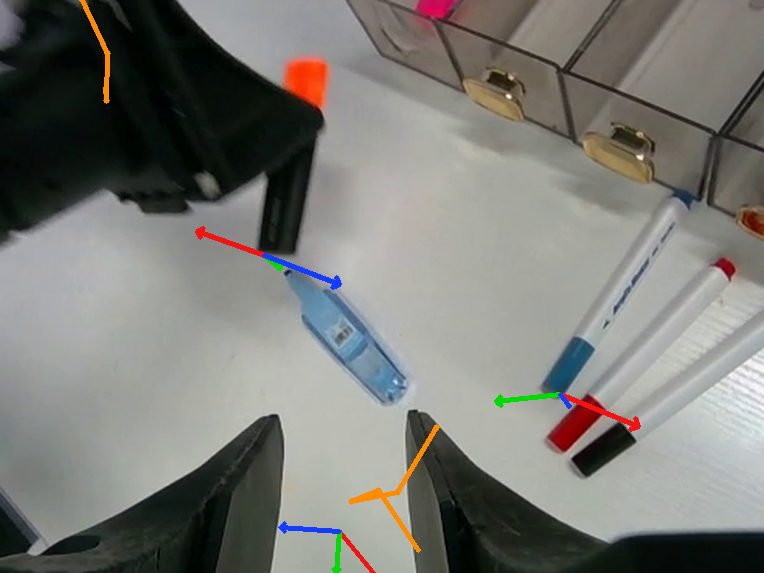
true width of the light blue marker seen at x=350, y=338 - 2.6 cm
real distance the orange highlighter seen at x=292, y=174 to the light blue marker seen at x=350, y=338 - 10.6 cm
